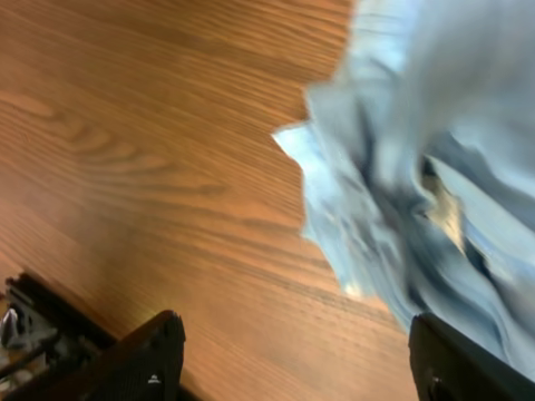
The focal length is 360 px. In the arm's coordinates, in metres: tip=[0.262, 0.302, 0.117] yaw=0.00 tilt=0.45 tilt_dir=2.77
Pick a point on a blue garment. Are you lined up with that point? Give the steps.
Blue garment: at (485, 99)
Going straight down, the gripper lands at: (368, 234)
Offset right in the picture ~ 0.040 m
Offset up in the picture ~ 0.059 m
Picture right, in the arm's axes = (cos(yaw), sin(yaw)) = (cos(0.00), sin(0.00)) = (1.000, 0.000)
Picture up, in the arm's axes = (-sin(yaw), cos(yaw)) = (0.000, 1.000)
Move = offset right * picture right + offset up * picture up = 0.040 * (1.000, 0.000) + 0.059 * (0.000, 1.000) = (0.040, 0.059) m
Target = tip + move = (0.262, 0.302) + (0.040, 0.059) = (0.302, 0.361) m
Length of the move = sqrt(0.040**2 + 0.059**2) = 0.071 m
Lined up (within 0.02 m)? 0.071 >= 0.02, so no
